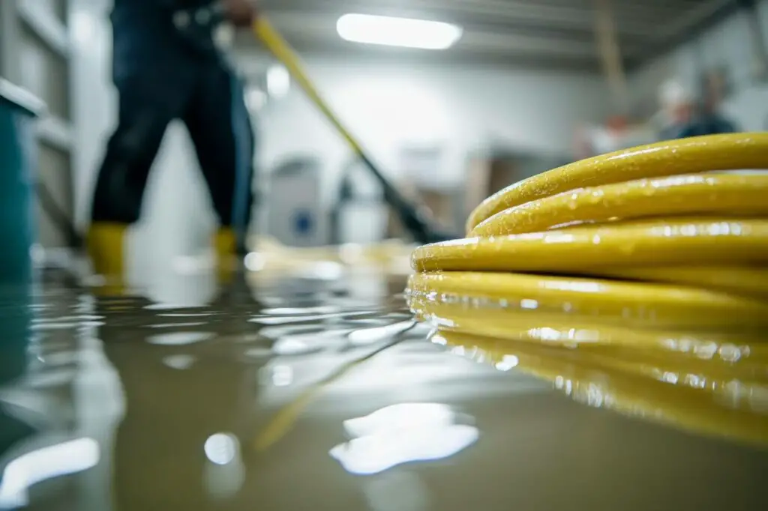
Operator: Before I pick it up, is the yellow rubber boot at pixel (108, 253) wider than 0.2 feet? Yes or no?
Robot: yes
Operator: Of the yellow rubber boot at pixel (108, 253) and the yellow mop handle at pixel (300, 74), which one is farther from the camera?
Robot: The yellow mop handle is farther.
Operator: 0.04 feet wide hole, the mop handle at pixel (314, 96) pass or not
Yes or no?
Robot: no
